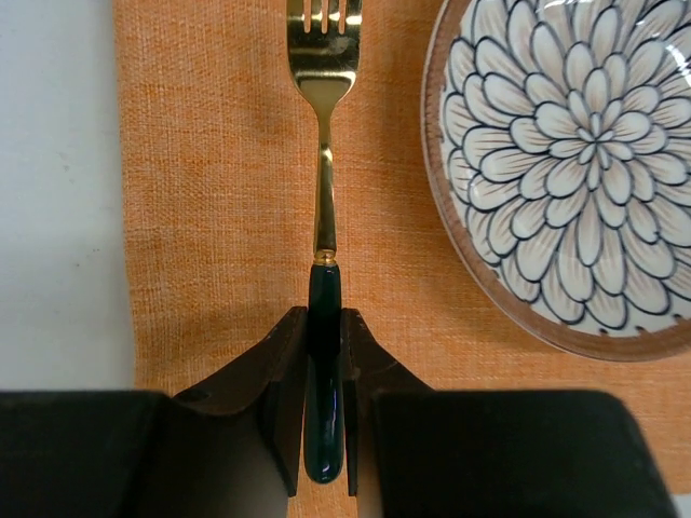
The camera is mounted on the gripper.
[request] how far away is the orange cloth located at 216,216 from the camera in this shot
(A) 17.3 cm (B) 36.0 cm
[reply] (A) 17.3 cm
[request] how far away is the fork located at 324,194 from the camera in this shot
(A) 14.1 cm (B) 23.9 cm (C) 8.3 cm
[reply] (A) 14.1 cm
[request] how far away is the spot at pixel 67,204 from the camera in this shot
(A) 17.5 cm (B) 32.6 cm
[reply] (A) 17.5 cm
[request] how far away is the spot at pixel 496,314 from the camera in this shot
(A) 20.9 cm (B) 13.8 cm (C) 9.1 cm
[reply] (A) 20.9 cm
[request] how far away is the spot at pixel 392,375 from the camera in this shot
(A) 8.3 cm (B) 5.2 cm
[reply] (A) 8.3 cm
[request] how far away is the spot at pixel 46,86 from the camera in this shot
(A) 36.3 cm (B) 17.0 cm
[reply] (B) 17.0 cm
